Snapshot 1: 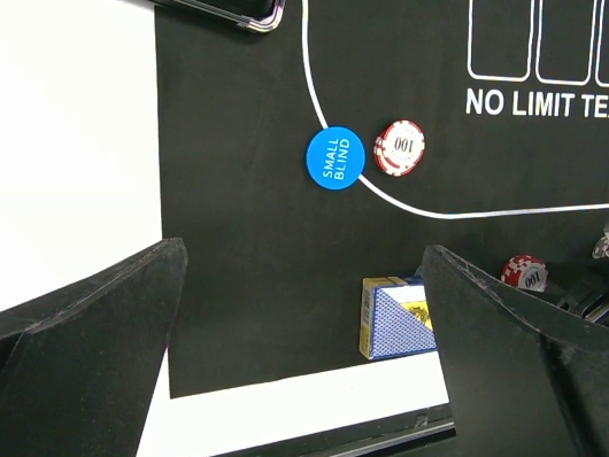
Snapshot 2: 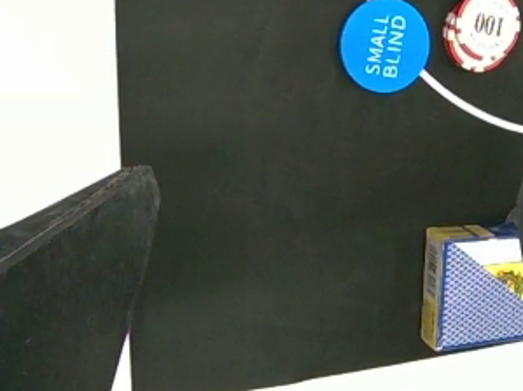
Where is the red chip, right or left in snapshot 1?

Right

